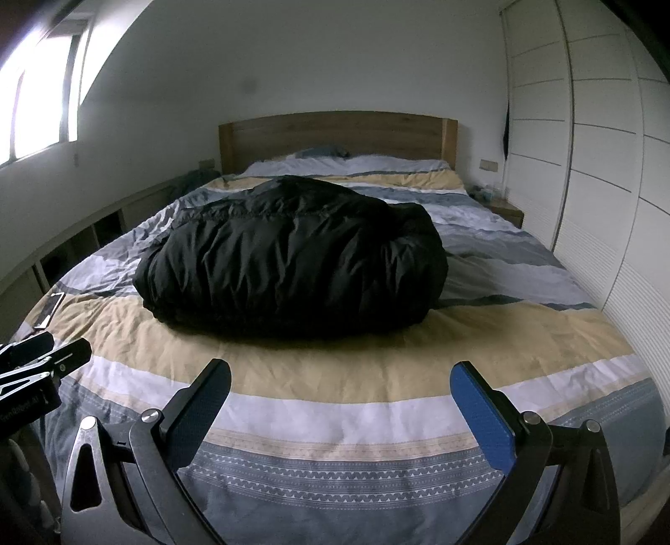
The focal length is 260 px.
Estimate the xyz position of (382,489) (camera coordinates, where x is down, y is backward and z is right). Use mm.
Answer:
(176, -169, 35)

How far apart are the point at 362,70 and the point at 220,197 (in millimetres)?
1413

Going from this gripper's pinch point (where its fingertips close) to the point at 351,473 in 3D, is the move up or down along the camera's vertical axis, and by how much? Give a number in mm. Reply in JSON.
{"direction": "down", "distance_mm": 131}

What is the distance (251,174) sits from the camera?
64.26 inches

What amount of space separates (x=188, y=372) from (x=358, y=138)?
1.888 meters

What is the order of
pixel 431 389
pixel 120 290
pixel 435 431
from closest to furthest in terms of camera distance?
1. pixel 435 431
2. pixel 431 389
3. pixel 120 290

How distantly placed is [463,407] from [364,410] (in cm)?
17.5

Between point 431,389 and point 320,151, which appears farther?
point 320,151

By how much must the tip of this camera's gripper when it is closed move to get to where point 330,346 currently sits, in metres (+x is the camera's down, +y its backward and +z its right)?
(0.043, -0.196, -0.016)

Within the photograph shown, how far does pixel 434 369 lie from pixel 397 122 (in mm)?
1889

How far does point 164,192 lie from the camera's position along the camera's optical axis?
164.7cm

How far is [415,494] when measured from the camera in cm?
16.1

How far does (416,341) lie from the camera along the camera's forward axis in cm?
32.6

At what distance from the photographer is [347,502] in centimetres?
16.0

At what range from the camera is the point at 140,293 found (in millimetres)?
347

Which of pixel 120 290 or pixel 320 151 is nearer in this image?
pixel 120 290

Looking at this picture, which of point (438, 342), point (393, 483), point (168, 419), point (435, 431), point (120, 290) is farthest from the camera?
point (120, 290)

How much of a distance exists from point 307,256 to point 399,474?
0.244 m

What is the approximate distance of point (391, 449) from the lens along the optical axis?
204 millimetres

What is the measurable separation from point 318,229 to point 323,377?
175 millimetres

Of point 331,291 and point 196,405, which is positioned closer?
point 196,405

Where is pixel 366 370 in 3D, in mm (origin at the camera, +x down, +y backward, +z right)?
(102, -292, 29)

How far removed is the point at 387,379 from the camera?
0.279m

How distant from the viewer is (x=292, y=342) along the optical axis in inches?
13.05

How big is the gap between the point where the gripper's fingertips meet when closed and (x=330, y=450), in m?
0.142

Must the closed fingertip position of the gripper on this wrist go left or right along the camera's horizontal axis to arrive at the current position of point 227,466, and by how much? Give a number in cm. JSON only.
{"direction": "left", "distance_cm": 10.9}

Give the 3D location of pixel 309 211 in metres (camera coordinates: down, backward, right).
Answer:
(-0.100, -0.346, -0.045)
